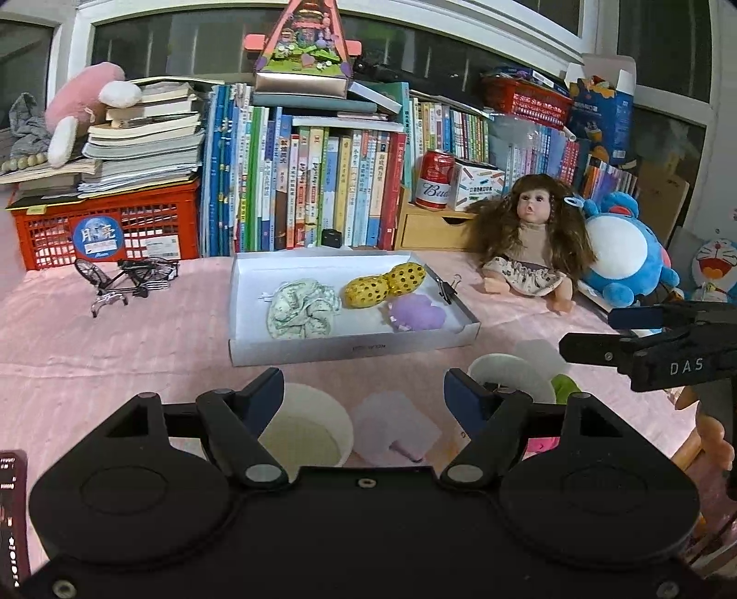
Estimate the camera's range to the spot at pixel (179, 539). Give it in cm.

3.7 centimeters

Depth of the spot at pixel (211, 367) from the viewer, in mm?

334 millimeters

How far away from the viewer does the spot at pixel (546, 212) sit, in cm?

55.5 centimeters

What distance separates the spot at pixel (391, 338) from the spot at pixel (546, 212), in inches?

15.7 inches

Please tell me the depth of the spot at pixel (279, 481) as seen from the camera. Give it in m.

0.057 meters

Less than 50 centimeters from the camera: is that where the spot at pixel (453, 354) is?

Yes

